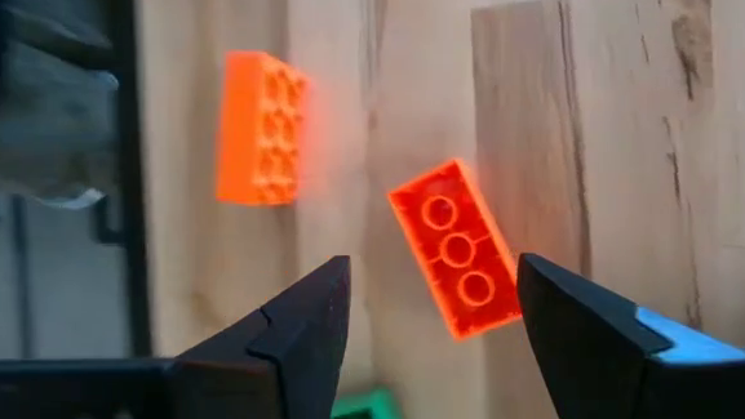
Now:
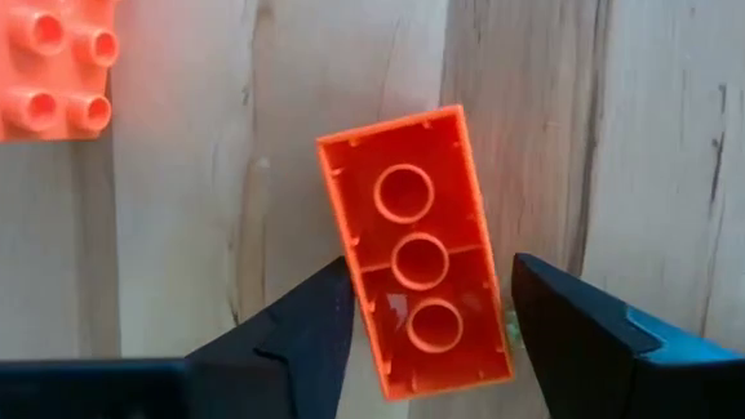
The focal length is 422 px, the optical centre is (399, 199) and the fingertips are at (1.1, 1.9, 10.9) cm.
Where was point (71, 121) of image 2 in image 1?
[281, 194]
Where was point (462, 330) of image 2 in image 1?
[493, 289]
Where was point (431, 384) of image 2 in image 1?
[480, 326]
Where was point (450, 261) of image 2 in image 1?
[475, 247]
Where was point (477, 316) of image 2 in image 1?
[499, 278]
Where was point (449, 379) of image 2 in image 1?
[491, 321]
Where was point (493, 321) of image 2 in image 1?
[510, 280]
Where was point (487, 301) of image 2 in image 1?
[502, 267]
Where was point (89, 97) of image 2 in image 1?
[289, 181]
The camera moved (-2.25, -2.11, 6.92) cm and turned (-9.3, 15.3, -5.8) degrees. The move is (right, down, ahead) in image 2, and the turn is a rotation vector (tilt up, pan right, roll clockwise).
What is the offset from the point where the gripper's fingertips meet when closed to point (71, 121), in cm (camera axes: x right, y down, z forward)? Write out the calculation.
In image 1: (281, 194)
Lens distortion: small
Without the rotation = (281, 194) rotated by (9.3, -15.3, 5.8) degrees = (148, 99)
Shift in x = 148 - 71 = 77 px
Pixels from centre = 148 - 399 = -251 px
Depth = (focal length * move right - pixels from centre * move ahead) / shift = (422 * (-2.25) - (-251) * 6.92) / 77 = (-949.5 - (-1736.92)) / 77 = 787.42 / 77 = 10.2 cm
Right of the camera = (x - centre x) * depth / focal length = (71 - 399) * 10.2 / 422 = -7.9 cm
Down from the camera = (y - centre y) * depth / focal length = (121 - 199) * 10.2 / 422 = -1.9 cm
From the fingertips = (right, down, depth) - fingertips = (-7.9, -1.9, 10.2) - (1.1, 1.9, 10.9) = (-9.0, -3.8, -0.7) cm
If I closed now, would that point be between the fingertips? no
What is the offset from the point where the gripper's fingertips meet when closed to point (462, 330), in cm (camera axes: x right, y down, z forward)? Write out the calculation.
In image 1: (493, 289)
Lens distortion: small
Without the rotation = (493, 289) rotated by (9.3, -15.3, 5.8) degrees = (372, 221)
Shift in y = 221 - 330 = -109 px
Pixels from centre = 221 - 199 = 22 px
Depth = (focal length * move down - pixels from centre * move ahead) / shift = (422 * (-2.11) - 22 * 6.92) / (-109) = (-890.42 - 152.24) / (-109) = -1042.66 / (-109) = 9.6 cm
Right of the camera = (x - centre x) * depth / focal length = (462 - 399) * 9.6 / 422 = 1.4 cm
Down from the camera = (y - centre y) * depth / focal length = (330 - 199) * 9.6 / 422 = 3.0 cm
From the fingertips = (right, down, depth) - fingertips = (1.4, 3.0, 9.6) - (1.1, 1.9, 10.9) = (0.3, 1.1, -1.3) cm
If I closed now, would that point be between the fingertips? yes
